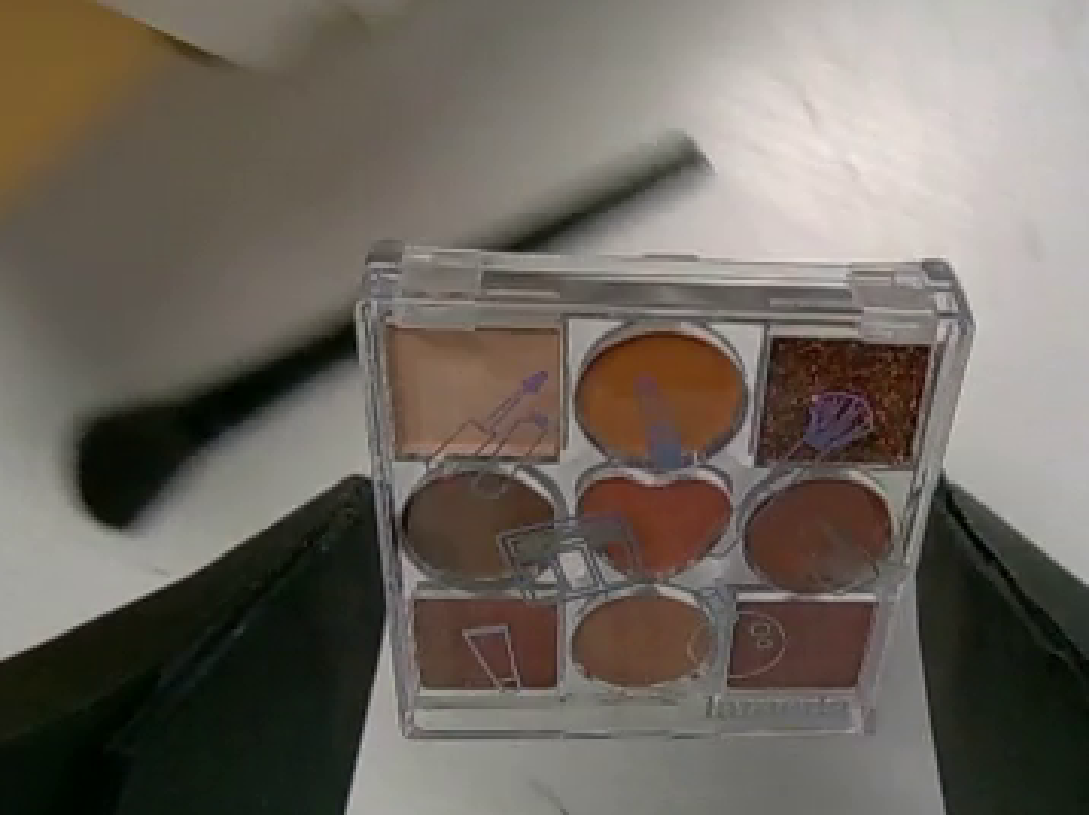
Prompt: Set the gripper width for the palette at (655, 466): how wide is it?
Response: Around 0.068 m.

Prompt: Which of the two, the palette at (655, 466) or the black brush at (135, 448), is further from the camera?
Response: The black brush.

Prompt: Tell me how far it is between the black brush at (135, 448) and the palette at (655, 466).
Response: Around 0.214 m.

